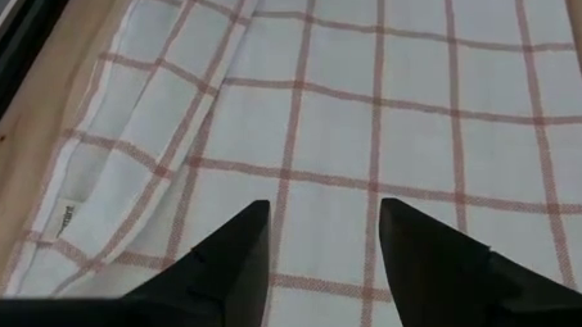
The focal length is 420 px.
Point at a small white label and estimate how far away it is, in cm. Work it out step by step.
Pixel: (64, 209)
Edge pixels: (49, 238), (69, 200)
Apparent span = √((69 − 49)² + (238 − 200)²) = 43 px
Real span ≈ 2.5 cm
Distance from the camera = focal length × real span ÷ apparent span = 420 × 2.5 ÷ 43 = 24.4 cm
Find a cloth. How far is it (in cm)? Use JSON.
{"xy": [338, 69], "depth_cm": 30.1}
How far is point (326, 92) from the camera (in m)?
0.294
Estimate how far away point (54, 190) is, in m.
0.262
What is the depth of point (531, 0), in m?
0.337
